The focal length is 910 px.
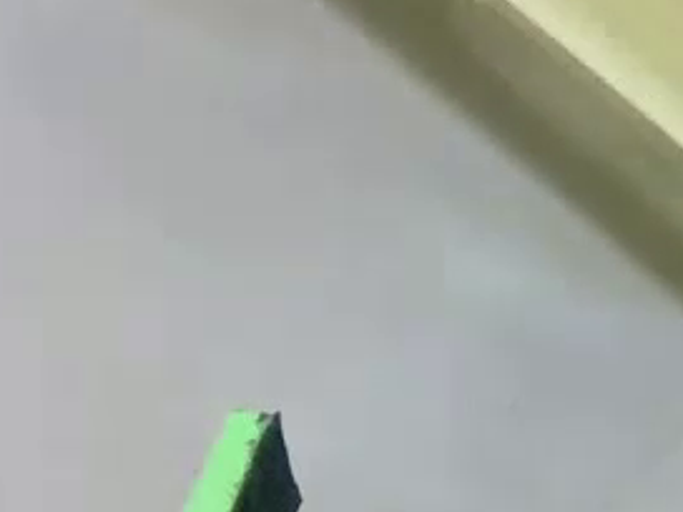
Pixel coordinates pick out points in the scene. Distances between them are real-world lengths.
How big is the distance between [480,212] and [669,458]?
18.4 cm

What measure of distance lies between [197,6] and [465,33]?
176 mm

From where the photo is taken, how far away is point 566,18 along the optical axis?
388 mm

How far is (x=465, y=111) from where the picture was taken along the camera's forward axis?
1.816 feet

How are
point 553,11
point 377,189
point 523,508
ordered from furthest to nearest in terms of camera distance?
point 377,189
point 523,508
point 553,11

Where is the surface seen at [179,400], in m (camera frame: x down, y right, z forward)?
(0.082, -0.093, 0.510)

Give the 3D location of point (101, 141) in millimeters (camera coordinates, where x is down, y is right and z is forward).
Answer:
(-68, -150, 552)

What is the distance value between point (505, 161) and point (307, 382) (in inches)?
7.03

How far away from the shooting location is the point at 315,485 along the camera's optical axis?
19.59 inches

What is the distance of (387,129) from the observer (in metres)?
0.552

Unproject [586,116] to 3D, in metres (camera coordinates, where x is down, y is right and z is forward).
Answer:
(-0.087, 0.153, 0.552)

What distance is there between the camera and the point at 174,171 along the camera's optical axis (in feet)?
1.793

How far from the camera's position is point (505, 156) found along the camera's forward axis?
1.790 feet

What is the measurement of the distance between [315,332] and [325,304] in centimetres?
1.7

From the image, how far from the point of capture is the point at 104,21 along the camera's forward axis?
574mm

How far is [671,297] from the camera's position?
1.710ft

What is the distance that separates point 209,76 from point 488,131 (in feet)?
0.584

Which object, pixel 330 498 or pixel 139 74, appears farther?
pixel 139 74

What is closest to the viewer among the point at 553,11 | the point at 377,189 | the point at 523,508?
the point at 553,11

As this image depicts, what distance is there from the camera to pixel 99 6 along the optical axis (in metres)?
0.576

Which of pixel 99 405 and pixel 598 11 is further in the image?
pixel 99 405

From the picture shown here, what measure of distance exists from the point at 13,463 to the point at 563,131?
38.8cm

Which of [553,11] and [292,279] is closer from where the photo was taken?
[553,11]
